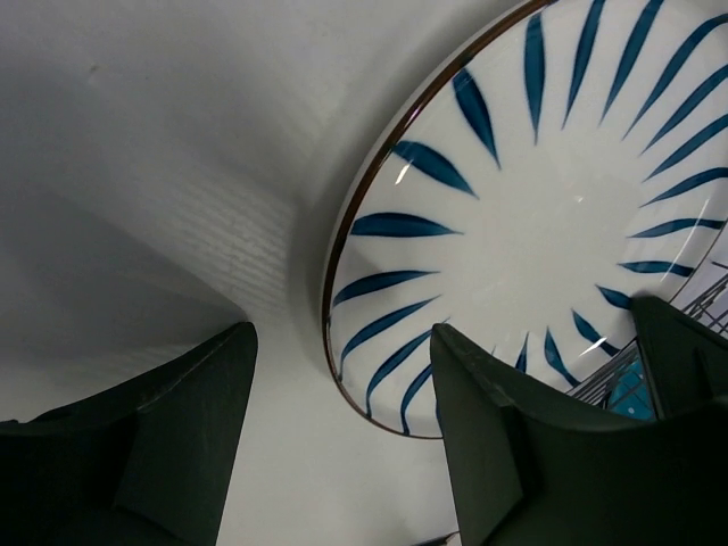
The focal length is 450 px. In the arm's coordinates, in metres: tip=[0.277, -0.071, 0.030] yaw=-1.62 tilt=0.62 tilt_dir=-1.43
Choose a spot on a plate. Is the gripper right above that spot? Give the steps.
Plate: at (544, 187)
Spot straight below the gripper: (333, 319)
Error right in the image ~ 0.090 m
Error up in the image ~ 0.024 m
Image right, in the arm's axes = (cos(yaw), sin(yaw)) = (cos(-1.62), sin(-1.62)) = (-0.049, -0.999)
Image up, in the arm's axes = (-sin(yaw), cos(yaw)) = (0.999, -0.049)
Move = error right * image right + error up * image up = 0.090 * (-0.049, -0.999) + 0.024 * (0.999, -0.049) = (0.020, -0.091) m
New position = tip + move = (0.277, -0.071) + (0.020, -0.091) = (0.297, -0.162) m
Distance to move = sqrt(0.020**2 + (-0.091)**2) = 0.093 m
Lined up (within 0.02 m)? 0.093 >= 0.02, so no
